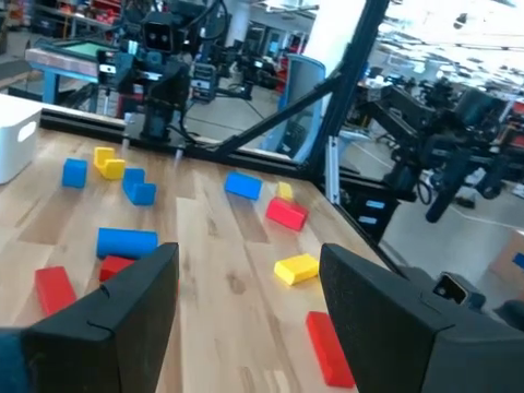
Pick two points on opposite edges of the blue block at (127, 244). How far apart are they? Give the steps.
Physical size ≈ 2.9 cm
Opposite edges: (127, 229), (127, 257)
Size in the image = 257 − 229 = 28 px
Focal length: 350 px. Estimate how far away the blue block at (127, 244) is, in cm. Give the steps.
Distance = focal length × physical size ÷ size in the image = 350 × 2.9 ÷ 28 = 36.2 cm
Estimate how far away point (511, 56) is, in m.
3.445
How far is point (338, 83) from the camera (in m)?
0.718
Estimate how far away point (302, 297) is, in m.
0.406
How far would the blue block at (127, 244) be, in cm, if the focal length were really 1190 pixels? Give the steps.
Distance = focal length × physical size ÷ size in the image = 1190 × 2.9 ÷ 28 = 123.2 cm
